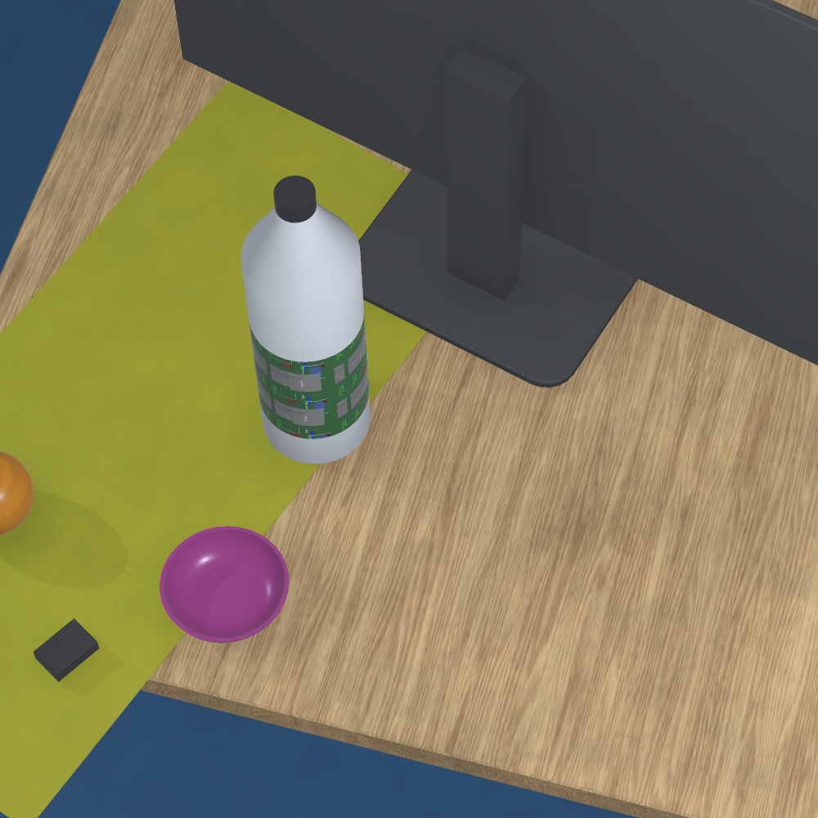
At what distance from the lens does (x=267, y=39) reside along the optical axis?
6.685 ft

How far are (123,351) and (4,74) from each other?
1.412 meters

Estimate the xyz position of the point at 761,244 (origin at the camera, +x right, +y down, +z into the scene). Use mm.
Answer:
(262, -122, 1882)

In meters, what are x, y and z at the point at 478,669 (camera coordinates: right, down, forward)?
(0.054, 0.200, 1.937)

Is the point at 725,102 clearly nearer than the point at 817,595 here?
Yes

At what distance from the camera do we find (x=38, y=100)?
3.385 meters

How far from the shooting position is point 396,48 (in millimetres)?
1945

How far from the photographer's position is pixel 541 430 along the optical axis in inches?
80.53

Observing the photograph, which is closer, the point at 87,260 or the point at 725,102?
the point at 725,102

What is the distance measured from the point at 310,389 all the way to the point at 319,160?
324 mm

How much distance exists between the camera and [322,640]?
76.87 inches

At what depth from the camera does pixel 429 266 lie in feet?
6.946

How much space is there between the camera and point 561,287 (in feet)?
6.902

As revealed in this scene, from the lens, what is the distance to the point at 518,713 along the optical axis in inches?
75.51

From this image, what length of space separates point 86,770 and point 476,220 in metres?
1.115

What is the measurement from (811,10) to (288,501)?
2.221 ft

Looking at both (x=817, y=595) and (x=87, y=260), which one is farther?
(x=87, y=260)
